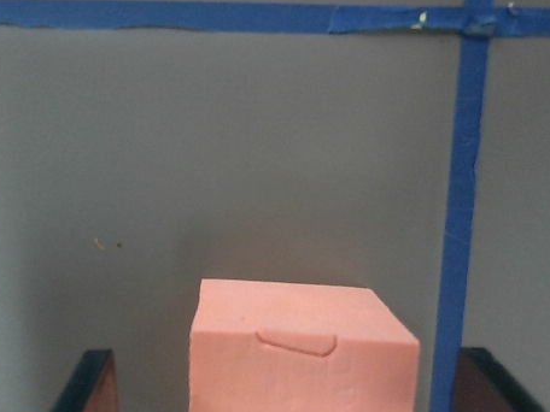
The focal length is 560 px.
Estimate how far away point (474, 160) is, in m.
0.196
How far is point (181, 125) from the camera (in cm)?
19.4
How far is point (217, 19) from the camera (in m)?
0.189
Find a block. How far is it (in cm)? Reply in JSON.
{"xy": [303, 370], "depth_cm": 14.5}
